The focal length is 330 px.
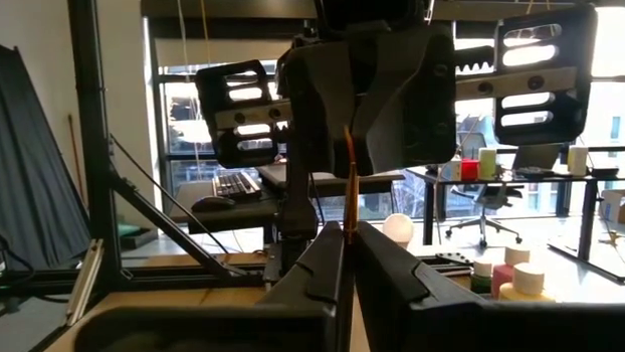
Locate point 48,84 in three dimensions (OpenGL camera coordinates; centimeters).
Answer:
(-239.5, 82.6, -298.8)

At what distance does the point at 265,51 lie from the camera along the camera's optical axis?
3347 mm

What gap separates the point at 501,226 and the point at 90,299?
3518mm

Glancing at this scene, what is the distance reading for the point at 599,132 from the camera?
3.630 meters

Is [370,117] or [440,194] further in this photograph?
[440,194]

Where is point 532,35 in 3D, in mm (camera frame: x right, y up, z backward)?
(99, 64, -143)

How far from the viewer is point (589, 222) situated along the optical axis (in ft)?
8.522

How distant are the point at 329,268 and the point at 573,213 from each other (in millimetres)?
4549

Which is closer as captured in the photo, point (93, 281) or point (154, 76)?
point (93, 281)

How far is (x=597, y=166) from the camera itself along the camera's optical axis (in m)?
2.339

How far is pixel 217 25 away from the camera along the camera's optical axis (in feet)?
10.675

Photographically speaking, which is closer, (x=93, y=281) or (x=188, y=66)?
(x=93, y=281)

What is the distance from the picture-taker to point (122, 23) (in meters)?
3.133

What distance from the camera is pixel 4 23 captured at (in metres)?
2.595

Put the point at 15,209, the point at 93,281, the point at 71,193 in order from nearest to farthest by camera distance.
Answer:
the point at 93,281, the point at 15,209, the point at 71,193

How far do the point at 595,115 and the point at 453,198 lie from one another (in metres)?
1.968

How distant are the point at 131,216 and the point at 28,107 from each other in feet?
4.316

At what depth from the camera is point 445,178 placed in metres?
2.274

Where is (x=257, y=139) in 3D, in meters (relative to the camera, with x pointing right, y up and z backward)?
(-0.032, 0.022, -0.193)

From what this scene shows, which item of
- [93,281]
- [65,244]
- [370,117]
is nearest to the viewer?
[370,117]

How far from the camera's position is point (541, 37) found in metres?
0.142

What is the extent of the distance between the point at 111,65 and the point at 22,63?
683 millimetres

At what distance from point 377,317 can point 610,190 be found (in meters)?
4.617
